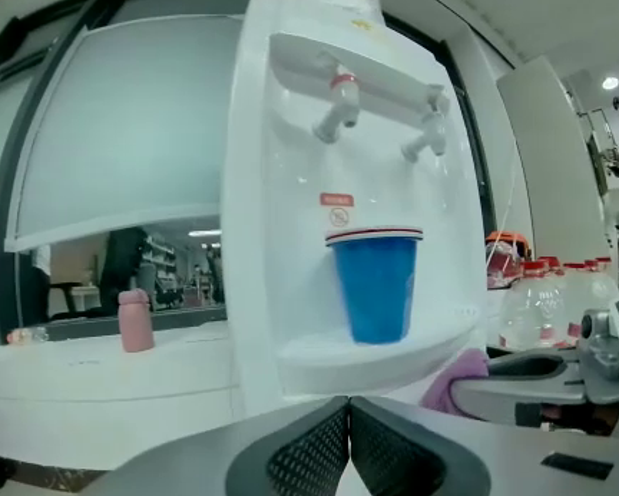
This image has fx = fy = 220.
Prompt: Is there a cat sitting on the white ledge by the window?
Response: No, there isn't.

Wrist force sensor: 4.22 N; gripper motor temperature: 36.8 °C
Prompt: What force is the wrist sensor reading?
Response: 4.22 N

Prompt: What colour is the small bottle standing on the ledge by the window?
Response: Pink

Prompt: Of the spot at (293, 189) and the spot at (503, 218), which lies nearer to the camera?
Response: spot at (293, 189)

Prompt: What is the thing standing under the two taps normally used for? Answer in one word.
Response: Drinking

